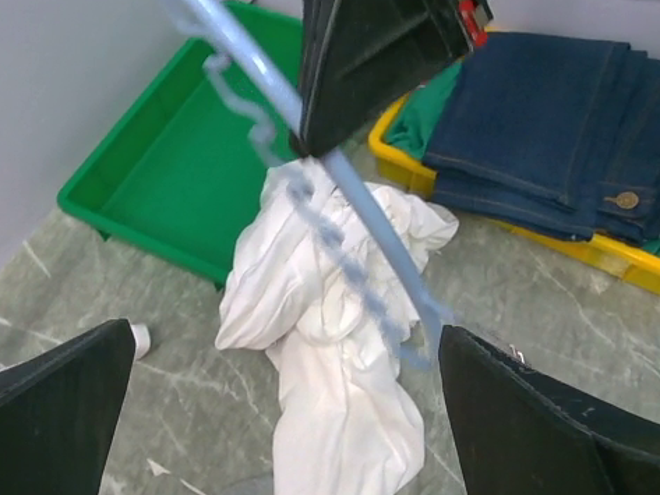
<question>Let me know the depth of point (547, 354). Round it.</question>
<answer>approx. 56 centimetres</answer>
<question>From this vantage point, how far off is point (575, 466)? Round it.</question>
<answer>approx. 7 centimetres</answer>
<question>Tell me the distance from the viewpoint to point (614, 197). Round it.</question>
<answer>approx. 59 centimetres</answer>
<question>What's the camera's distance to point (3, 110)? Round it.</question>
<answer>approx. 54 centimetres</answer>
